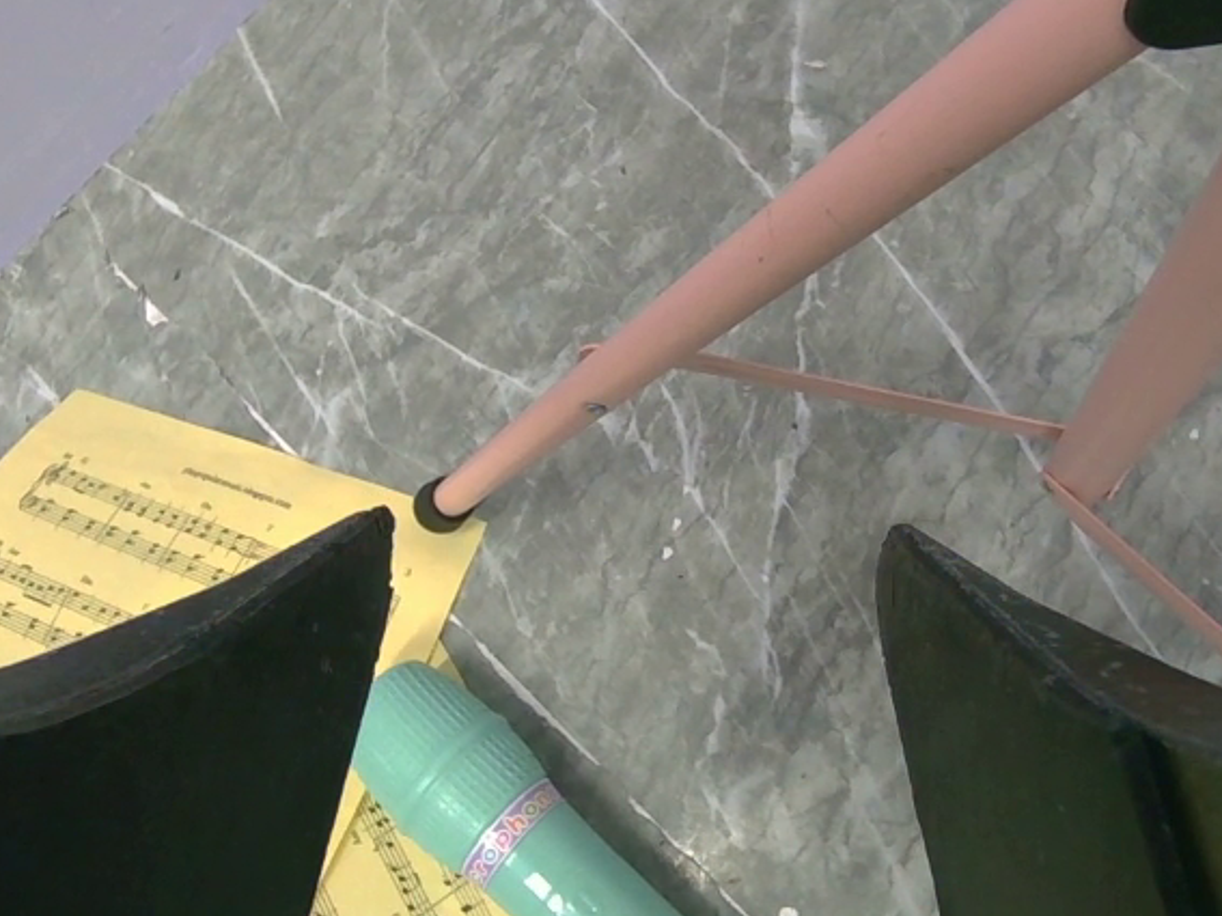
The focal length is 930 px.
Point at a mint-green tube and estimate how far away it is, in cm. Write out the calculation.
Location: (447, 766)
Opposite edges: (467, 873), (556, 792)
Size in pixels = √((556 - 467)² + (873 - 792)²) = 120 px
Physical size ≈ 3.4 cm
Distance = focal length × physical size / size in pixels = 930 × 3.4 / 120 = 26.4 cm
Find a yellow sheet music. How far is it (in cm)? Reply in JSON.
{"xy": [130, 507], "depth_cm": 36.7}
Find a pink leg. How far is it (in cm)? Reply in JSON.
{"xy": [1057, 44], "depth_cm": 9.9}
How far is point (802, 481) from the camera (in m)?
0.33
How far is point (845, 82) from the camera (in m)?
0.37
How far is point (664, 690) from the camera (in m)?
0.32
